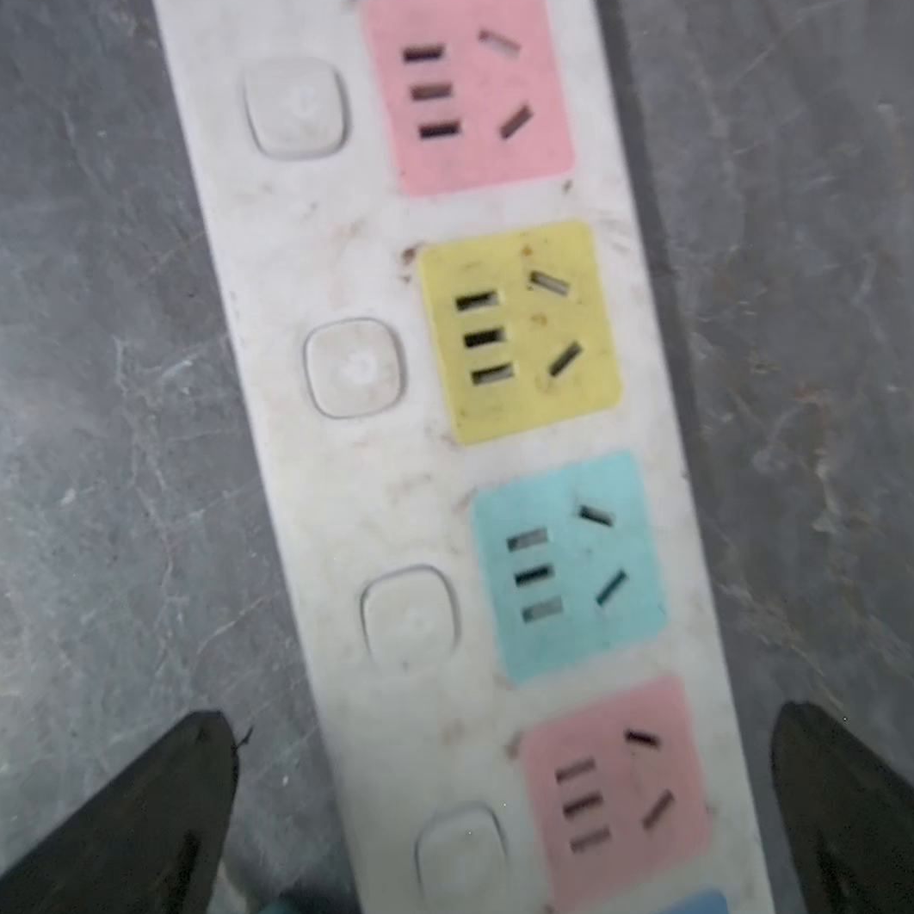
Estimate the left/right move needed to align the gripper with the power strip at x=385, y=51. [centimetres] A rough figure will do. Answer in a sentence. Compared with the fingertips, the power strip at x=385, y=51 sits off to the side by 2 cm to the left.
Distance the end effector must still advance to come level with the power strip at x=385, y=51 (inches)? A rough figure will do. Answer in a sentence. The axial distance from the jaws to the power strip at x=385, y=51 is 2 in.
